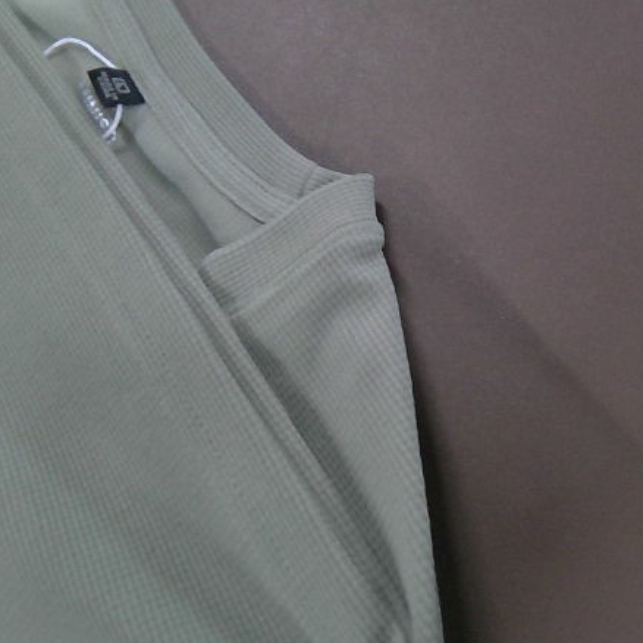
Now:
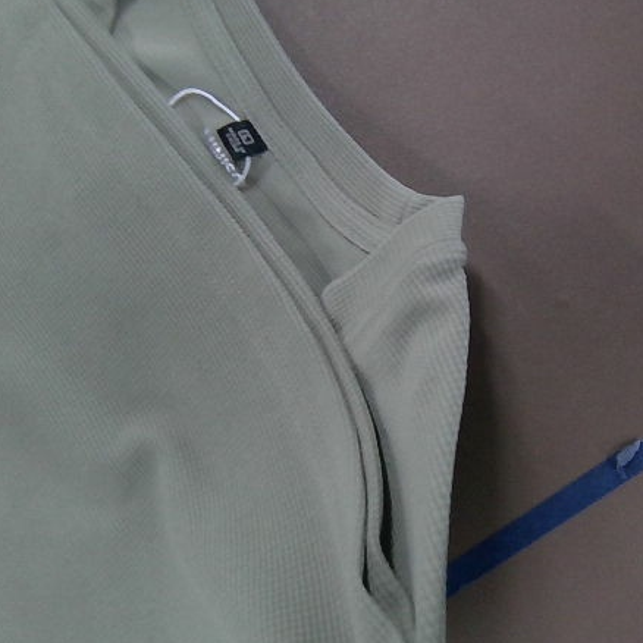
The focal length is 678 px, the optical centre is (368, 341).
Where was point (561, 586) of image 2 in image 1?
out of view
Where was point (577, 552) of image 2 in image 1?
out of view
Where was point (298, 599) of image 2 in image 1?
out of view
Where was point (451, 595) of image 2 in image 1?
out of view
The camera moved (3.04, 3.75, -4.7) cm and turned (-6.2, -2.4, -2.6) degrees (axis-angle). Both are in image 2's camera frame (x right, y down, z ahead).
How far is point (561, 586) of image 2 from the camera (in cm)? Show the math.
Same point in image 1: out of view, so can't triangulate
Depth: about 23.6 cm
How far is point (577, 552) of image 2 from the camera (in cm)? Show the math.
Same point in image 1: out of view, so can't triangulate
Depth: about 23.5 cm
